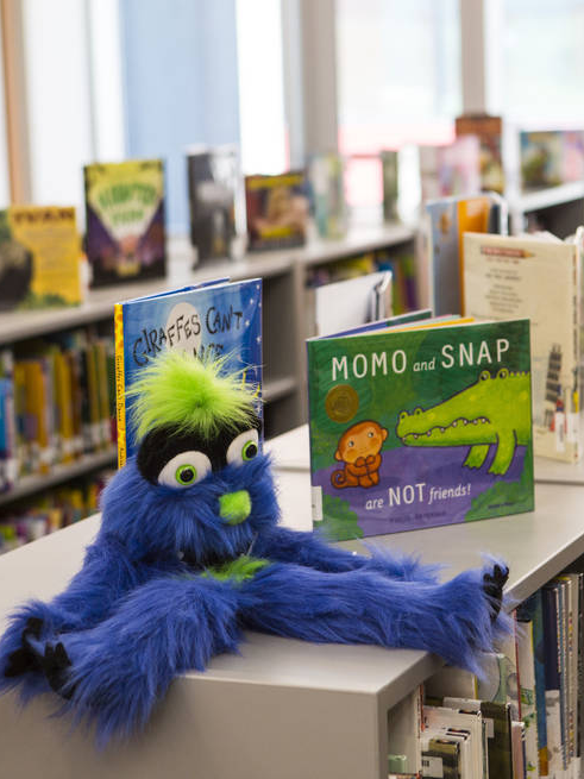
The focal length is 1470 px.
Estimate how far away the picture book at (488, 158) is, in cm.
567.2
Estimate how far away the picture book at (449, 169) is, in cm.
541.8
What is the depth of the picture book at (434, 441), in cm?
175.7
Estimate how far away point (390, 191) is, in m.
5.41
